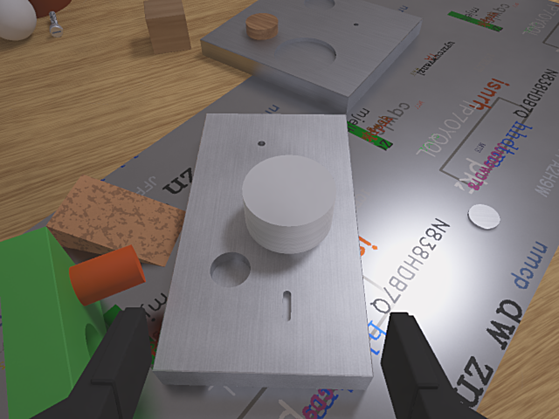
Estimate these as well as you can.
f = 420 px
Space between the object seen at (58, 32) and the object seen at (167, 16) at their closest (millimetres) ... 83
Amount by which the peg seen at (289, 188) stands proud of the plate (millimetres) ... 25
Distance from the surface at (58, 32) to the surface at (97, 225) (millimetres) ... 252
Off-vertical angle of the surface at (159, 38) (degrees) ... 0
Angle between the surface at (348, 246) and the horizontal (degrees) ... 0
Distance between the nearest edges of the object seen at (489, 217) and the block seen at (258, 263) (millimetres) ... 73
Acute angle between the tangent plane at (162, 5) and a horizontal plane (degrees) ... 0
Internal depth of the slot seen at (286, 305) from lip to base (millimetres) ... 4
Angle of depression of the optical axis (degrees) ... 52
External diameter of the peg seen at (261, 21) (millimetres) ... 28
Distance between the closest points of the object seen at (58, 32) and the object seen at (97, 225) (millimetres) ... 214
